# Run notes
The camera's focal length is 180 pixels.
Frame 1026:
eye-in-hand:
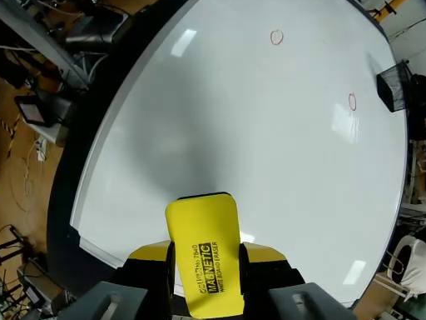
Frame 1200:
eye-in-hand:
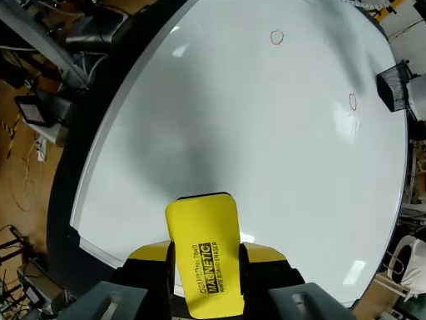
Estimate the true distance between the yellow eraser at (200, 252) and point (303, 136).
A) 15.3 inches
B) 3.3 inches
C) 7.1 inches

C)

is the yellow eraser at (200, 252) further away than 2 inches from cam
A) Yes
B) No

A)

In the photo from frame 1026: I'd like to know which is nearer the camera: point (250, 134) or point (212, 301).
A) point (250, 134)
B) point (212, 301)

B)

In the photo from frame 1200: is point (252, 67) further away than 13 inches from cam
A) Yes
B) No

B)

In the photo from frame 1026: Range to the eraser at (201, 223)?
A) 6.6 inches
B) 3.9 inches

B)

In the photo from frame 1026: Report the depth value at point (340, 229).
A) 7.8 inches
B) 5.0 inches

A)

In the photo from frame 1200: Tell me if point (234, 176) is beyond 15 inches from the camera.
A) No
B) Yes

A)

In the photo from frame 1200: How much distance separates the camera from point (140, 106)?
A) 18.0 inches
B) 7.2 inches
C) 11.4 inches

B)

